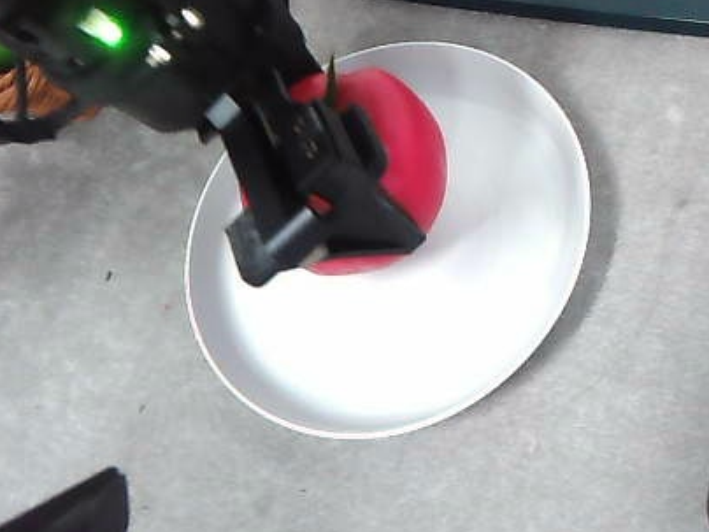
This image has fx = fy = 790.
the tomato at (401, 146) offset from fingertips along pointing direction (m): 0.198
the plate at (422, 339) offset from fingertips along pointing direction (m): 0.200
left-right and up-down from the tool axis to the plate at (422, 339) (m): 0.001 to the right, 0.063 down
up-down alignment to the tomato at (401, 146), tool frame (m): 0.018 up
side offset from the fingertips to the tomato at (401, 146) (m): 0.007 to the left
